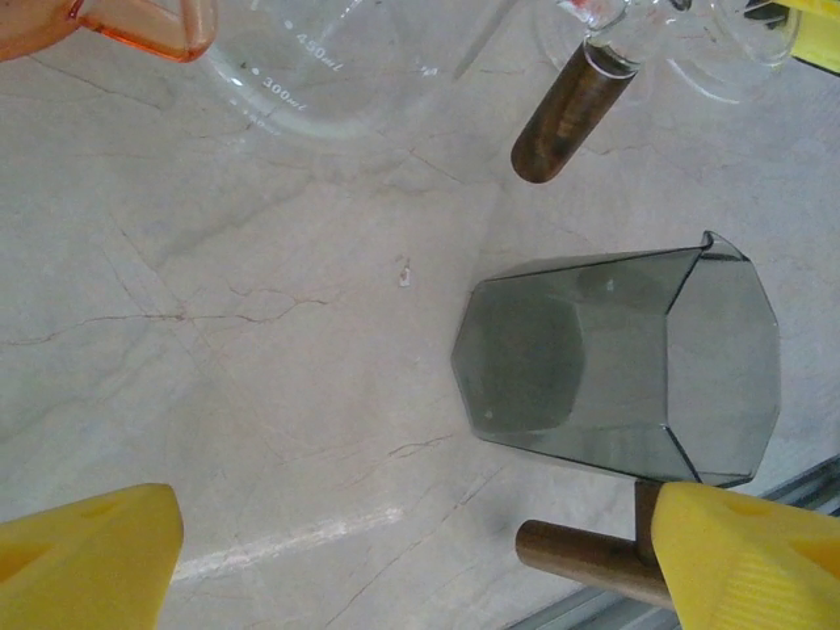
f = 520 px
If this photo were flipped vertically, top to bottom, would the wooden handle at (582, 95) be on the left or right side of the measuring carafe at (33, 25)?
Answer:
Right
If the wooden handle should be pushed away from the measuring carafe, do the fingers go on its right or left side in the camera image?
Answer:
Left
